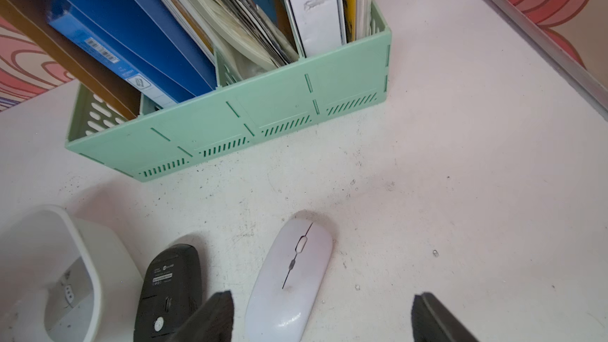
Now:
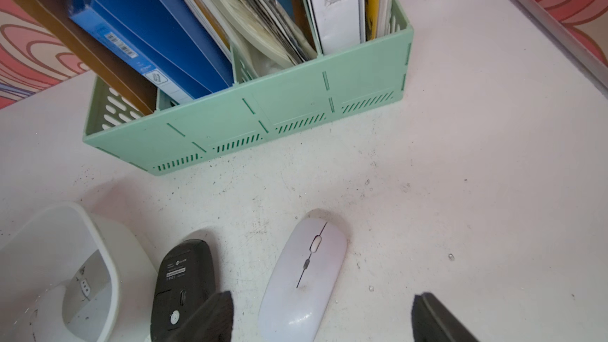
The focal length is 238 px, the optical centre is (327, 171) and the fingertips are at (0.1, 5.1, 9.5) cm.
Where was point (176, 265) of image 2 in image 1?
[163, 270]
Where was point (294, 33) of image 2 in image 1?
[276, 37]
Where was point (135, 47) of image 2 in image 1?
[116, 52]
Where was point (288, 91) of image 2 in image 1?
[271, 94]
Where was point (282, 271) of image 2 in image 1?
[267, 273]
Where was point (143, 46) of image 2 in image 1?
[125, 51]
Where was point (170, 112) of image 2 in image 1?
[153, 116]
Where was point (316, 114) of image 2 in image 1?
[301, 116]
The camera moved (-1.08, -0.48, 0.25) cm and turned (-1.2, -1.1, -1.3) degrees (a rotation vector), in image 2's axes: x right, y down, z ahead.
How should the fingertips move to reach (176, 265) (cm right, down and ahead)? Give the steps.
Match in image 1: (163, 270)
Lens distortion: small
Without the rotation = (163, 270) rotated by (1.2, 1.1, 1.3) degrees = (169, 259)
Shift in x = 169 − 176 = -7 px, too small to triangulate
Estimated depth ≈ 23.8 cm
Right of the camera ≈ -15.1 cm
Down from the camera ≈ 8.8 cm
Offset = (right, down, depth) − fingertips = (-15.1, 8.8, 23.8) − (0.1, 5.1, 9.5) = (-15.2, 3.7, 14.3) cm
Between the fingers? no
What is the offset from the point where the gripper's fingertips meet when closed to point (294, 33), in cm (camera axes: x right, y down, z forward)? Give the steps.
Match in image 1: (276, 37)
Lens distortion: small
Without the rotation = (276, 37) rotated by (1.2, 1.1, 1.3) degrees = (283, 30)
Shift in x = 283 − 294 = -11 px
Pixels from centre = 283 − 327 = -44 px
Depth = (focal length × move right − pixels from centre × move ahead) ÷ shift = (238 × (-1.08) − (-44) × 0.25) ÷ (-11) = (-257.04 − (-11)) ÷ (-11) = -246.04 ÷ (-11) = 22.4 cm
Right of the camera ≈ -3.1 cm
Down from the camera ≈ -12.2 cm
Offset = (right, down, depth) − fingertips = (-3.1, -12.2, 22.4) − (0.1, 5.1, 9.5) = (-3.2, -17.3, 12.9) cm
Between the fingers? no
